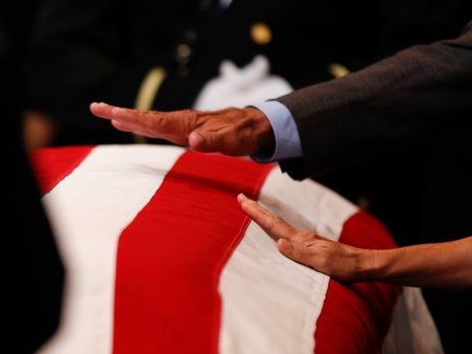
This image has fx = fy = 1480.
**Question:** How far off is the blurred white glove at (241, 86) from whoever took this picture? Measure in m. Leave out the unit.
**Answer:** 1.88

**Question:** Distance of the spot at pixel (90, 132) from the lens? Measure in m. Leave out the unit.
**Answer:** 2.12

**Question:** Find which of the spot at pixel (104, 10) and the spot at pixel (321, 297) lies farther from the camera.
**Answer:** spot at pixel (104, 10)

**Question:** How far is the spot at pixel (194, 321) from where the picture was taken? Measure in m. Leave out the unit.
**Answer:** 1.22

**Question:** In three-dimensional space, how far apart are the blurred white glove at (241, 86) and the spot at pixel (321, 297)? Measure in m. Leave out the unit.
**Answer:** 0.61

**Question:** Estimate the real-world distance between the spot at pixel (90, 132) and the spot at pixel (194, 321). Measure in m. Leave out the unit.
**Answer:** 0.93

